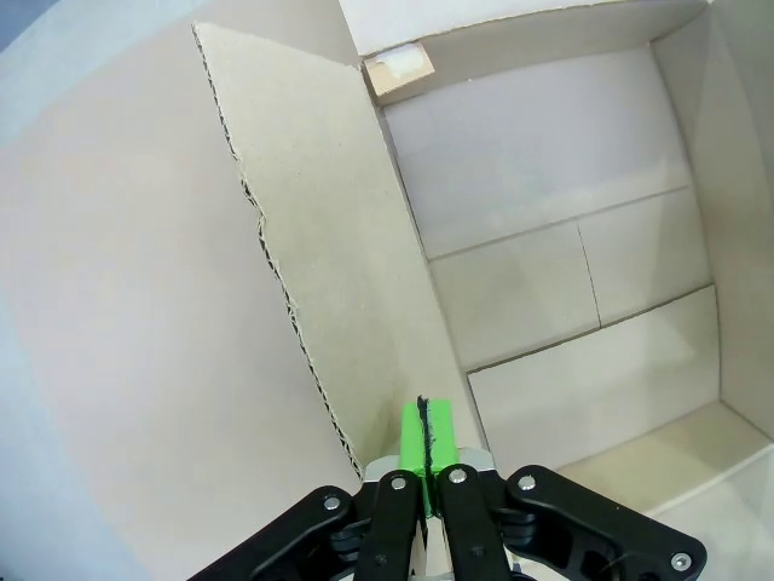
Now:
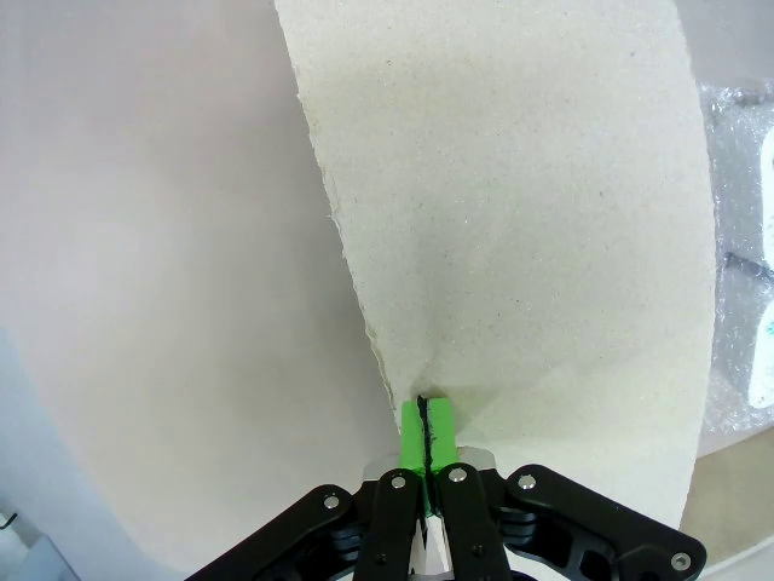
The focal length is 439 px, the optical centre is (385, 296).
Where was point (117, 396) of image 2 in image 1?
[124, 427]
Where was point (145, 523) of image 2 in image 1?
[145, 538]
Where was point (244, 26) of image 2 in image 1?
[201, 166]
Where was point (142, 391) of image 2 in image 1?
[143, 421]
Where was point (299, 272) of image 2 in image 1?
[246, 329]
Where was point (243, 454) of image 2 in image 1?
[218, 466]
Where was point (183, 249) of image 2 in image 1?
[171, 316]
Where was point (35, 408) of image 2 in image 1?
[56, 444]
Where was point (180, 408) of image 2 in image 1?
[171, 432]
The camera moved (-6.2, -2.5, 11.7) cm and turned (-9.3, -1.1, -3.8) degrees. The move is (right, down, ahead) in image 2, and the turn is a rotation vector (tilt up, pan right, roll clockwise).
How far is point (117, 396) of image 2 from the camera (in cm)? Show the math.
Same point in image 1: (124, 427)
Lens distortion: too large to triangulate
Depth by eye ≈ 29.8 cm
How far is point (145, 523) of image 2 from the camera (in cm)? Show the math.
Same point in image 1: (145, 538)
Lens distortion: too large to triangulate
Depth by eye ≈ 36.3 cm
